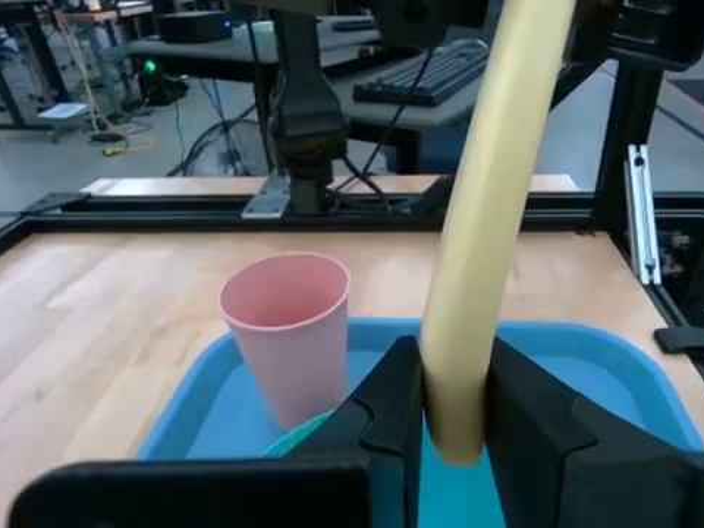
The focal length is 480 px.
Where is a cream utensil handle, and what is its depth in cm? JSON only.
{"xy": [511, 109], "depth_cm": 8.2}
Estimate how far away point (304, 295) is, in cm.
33.2
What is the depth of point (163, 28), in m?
1.018
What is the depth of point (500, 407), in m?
0.082
